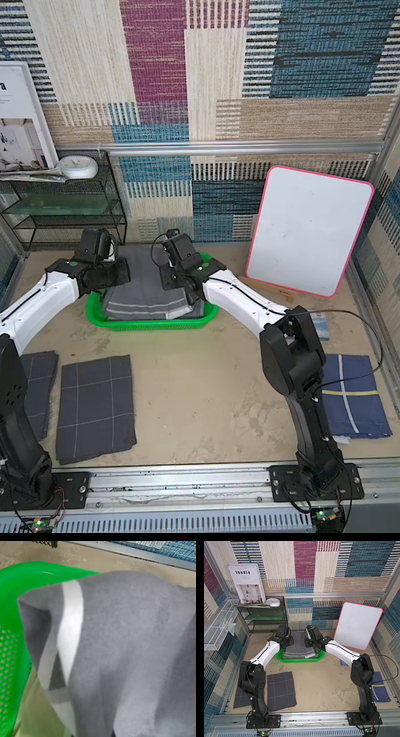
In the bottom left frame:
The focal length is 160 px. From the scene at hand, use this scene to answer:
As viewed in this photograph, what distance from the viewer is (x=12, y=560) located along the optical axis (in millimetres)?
255

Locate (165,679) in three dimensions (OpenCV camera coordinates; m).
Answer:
(0.059, 0.032, 0.137)

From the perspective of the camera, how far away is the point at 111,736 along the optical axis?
0.075 meters

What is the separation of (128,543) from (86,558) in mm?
108

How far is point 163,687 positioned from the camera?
137mm

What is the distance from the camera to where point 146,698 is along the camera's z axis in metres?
0.131

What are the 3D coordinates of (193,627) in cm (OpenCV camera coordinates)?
(8.8, -1.0, 14.5)

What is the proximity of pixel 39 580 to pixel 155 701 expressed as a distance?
162mm

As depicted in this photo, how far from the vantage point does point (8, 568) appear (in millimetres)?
156

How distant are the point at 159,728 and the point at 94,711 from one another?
0.084 metres

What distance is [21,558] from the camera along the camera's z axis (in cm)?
26.0

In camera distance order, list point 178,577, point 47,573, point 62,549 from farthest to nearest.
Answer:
point 178,577 → point 62,549 → point 47,573

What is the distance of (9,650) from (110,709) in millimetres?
156

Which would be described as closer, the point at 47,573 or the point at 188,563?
the point at 47,573

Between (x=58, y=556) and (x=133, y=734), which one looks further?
(x=58, y=556)

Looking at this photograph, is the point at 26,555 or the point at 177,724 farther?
the point at 26,555

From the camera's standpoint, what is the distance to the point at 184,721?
0.455 feet

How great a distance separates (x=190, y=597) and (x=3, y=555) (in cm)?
28.6

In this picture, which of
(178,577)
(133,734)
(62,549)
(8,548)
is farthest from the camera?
(178,577)

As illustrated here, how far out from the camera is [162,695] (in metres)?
0.137

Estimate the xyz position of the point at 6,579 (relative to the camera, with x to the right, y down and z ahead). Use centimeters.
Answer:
(-9.2, -5.6, 15.1)

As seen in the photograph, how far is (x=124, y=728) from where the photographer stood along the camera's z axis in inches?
4.90
